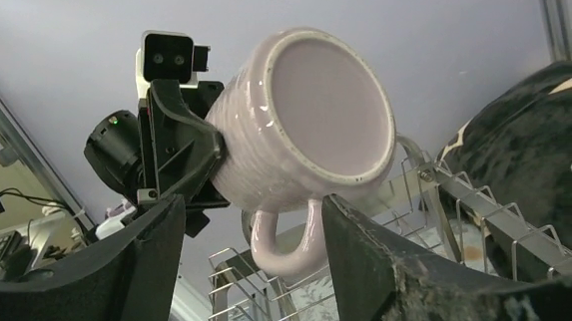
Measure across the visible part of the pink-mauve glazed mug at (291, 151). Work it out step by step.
Real size ~ 11.8 cm
Edges: (249, 211), (359, 56)
Size in the image = sqrt((359 - 249)**2 + (211 - 56)**2) = 190 px
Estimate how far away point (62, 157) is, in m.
0.770
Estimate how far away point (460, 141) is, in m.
0.713
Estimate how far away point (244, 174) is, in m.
0.221
